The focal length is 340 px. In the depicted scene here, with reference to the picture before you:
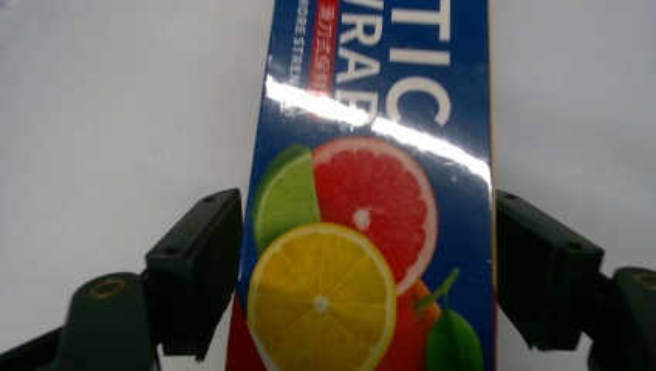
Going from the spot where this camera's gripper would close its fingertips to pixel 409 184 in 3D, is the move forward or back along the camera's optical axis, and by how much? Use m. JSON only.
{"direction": "back", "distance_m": 0.042}

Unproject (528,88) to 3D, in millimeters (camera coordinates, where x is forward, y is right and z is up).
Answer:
(133, 80, 38)

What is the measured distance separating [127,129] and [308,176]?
3.78 inches

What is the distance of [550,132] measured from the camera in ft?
0.423

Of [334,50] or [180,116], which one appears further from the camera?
[180,116]

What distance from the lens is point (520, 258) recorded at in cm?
7.4

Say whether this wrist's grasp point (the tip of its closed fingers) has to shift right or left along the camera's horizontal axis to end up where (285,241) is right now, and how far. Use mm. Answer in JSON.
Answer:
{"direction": "left", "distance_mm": 17}

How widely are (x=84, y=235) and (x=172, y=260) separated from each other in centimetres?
8.5

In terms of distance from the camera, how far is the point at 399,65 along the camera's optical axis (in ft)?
0.248

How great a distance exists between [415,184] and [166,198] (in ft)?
0.311

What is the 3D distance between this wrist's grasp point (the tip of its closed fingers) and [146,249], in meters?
0.076

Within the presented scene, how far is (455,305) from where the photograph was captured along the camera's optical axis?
6.5 centimetres

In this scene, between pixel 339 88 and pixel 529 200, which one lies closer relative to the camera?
pixel 339 88

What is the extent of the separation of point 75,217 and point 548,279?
5.83 inches

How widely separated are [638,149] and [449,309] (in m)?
0.119

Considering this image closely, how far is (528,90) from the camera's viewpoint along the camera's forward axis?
133 mm

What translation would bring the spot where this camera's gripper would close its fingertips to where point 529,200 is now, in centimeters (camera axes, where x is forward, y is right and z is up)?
(1.1, 6.6, 0.1)

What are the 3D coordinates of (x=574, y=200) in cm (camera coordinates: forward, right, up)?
(12.4, 9.2, -0.6)

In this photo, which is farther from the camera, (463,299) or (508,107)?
(508,107)

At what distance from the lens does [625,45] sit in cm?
13.6

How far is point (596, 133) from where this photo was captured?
0.423 feet

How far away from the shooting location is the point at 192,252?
0.065 metres

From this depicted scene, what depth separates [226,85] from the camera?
0.438ft

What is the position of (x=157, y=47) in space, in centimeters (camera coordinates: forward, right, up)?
(13.7, -7.0, 5.7)

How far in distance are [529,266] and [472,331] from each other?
0.020 m
